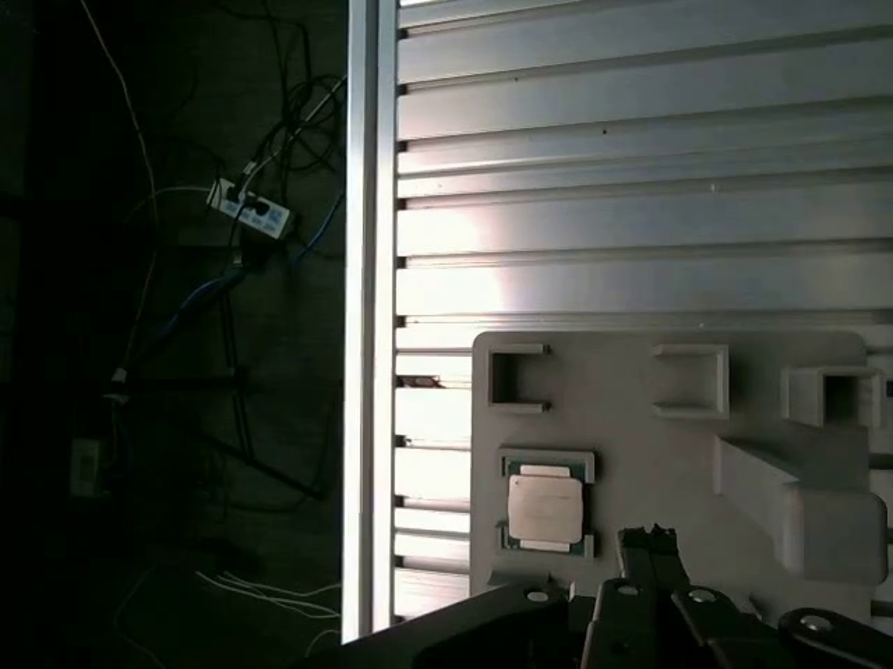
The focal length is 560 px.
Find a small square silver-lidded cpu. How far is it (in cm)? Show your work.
Position in the image: (544, 502)
Edge pixels: (508, 510), (582, 510)
Size in the image = 582 - 508 = 74 px
True size ~ 4.1 cm
Depth = focal length * true size / size in the image = 560 * 4.1 / 74 = 31.0 cm
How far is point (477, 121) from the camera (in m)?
0.350
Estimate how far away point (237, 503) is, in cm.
125.7
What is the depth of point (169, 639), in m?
1.301
